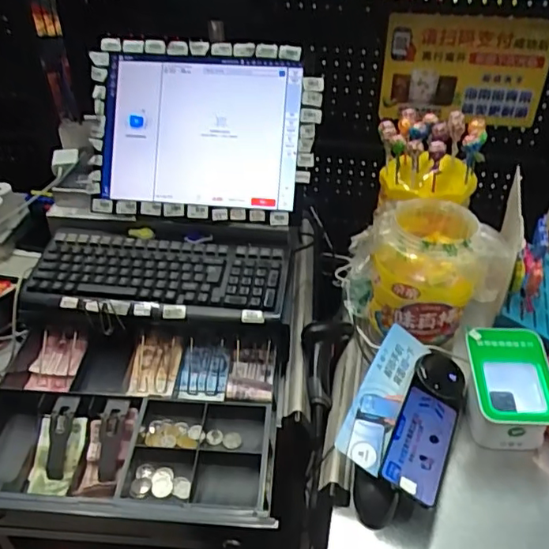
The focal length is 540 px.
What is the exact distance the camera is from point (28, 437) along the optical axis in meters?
0.724

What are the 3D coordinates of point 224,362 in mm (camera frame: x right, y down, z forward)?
(-75, 133, 827)

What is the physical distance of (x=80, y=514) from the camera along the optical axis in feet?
1.968

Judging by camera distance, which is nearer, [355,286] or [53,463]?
[53,463]

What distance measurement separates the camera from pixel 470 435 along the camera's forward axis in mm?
757

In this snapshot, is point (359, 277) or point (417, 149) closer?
point (417, 149)

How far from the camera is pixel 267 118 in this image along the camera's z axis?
0.884 m

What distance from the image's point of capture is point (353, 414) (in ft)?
2.274

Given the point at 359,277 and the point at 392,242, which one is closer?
the point at 392,242

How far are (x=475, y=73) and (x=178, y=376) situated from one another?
76.5cm

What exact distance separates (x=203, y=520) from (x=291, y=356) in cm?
30.9

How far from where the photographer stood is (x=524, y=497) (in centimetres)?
69.5

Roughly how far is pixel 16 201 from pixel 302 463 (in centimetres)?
78.9

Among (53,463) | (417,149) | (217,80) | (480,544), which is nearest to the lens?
(480,544)

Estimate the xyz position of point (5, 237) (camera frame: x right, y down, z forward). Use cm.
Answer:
(-54.0, -7.5, 109.7)

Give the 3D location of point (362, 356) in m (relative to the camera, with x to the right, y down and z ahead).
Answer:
(0.141, 0.132, 0.875)

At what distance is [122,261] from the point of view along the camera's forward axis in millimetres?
857

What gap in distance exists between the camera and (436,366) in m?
0.800

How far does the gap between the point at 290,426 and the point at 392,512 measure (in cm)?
18.4

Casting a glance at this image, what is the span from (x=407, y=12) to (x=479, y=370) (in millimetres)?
675

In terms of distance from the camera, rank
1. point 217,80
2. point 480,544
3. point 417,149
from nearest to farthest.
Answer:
point 480,544 < point 417,149 < point 217,80

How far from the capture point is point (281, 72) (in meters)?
0.879

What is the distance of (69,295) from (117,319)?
3.31 inches
